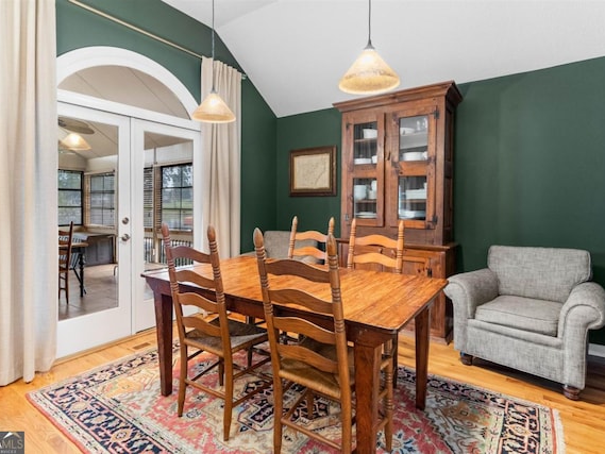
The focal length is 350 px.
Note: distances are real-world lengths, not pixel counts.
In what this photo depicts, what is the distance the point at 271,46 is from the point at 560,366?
388 cm

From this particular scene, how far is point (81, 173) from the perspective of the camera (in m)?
2.89

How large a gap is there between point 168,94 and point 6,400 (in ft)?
9.17

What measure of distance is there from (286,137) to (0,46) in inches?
120

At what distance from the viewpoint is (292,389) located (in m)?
2.35

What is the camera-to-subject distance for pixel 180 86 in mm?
3532

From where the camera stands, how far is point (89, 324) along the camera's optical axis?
293cm

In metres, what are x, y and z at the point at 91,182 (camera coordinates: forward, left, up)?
(2.96, 1.80, 0.38)

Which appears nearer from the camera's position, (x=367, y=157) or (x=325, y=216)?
(x=367, y=157)

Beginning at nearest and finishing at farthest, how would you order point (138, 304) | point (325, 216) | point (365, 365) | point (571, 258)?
point (365, 365) → point (571, 258) → point (138, 304) → point (325, 216)

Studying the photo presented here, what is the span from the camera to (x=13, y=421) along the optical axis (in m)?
1.93

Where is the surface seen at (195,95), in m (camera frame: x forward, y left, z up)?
(3.68, 1.14, 1.39)

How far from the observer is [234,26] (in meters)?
3.81

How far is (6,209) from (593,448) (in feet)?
12.0

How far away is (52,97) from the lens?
2.50m

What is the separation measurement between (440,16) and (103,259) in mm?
3645

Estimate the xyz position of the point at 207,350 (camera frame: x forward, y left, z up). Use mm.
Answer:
(1896, 516, -671)

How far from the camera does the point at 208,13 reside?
11.8 ft

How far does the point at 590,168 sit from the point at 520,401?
2.03 metres

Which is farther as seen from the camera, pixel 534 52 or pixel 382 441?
pixel 534 52

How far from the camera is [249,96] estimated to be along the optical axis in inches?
172

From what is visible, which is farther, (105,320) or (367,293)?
(105,320)

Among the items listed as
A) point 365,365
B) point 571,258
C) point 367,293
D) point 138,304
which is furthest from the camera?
point 138,304
